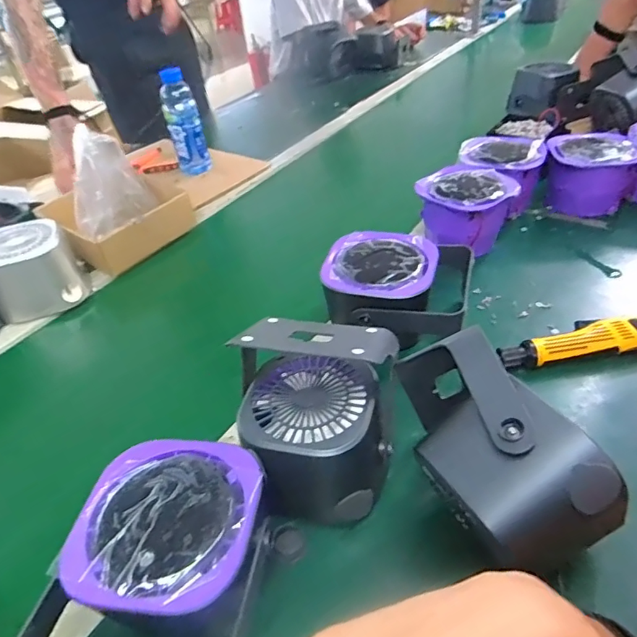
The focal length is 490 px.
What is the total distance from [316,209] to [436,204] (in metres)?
1.637

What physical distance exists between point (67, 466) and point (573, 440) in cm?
97.0

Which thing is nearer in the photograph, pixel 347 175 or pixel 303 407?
pixel 303 407

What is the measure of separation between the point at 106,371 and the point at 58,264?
1.171ft

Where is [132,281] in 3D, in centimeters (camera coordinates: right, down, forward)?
(-43.5, -8.7, 117.3)

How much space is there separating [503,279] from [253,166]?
2.071 feet

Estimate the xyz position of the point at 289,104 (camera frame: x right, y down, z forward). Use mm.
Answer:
(-91, -689, 1619)

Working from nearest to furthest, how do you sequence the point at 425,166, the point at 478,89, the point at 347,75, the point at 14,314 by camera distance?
the point at 14,314
the point at 347,75
the point at 478,89
the point at 425,166

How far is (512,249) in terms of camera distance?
0.792 meters

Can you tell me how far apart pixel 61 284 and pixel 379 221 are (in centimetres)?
185.9

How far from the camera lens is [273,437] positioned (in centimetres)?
43.3

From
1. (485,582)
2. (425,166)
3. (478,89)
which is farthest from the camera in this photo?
(425,166)

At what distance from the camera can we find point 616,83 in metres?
0.967

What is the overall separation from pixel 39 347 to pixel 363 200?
173.7 cm

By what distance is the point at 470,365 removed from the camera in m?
0.403

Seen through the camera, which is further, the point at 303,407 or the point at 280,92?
the point at 280,92

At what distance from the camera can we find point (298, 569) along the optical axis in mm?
443

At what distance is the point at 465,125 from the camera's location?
2.193 m

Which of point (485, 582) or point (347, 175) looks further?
point (347, 175)

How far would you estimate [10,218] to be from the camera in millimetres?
961

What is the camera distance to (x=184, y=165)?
112.0 centimetres

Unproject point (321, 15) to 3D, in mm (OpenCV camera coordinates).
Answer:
(15, -1127, 1884)

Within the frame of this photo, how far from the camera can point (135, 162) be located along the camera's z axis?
120.3 centimetres
